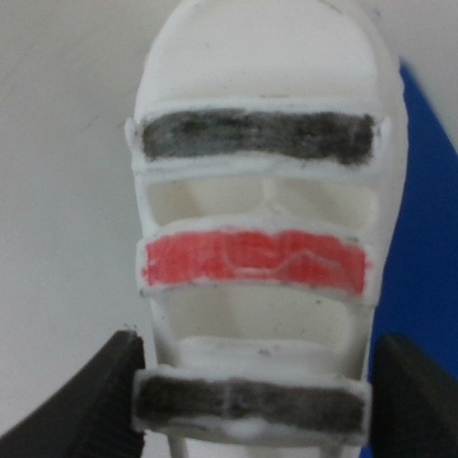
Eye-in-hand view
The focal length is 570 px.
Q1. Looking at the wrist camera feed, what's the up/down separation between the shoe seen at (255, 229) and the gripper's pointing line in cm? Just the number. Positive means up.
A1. 3.9

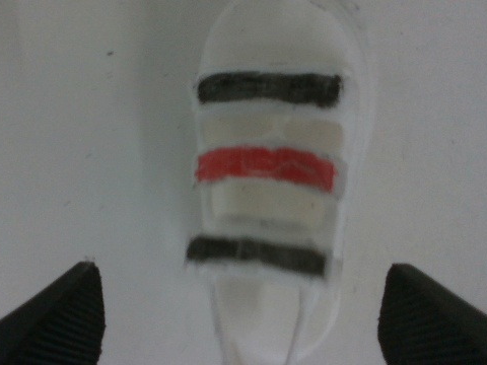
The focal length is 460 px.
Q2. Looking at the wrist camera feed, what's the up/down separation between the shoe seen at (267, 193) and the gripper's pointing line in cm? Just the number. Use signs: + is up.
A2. 2.6

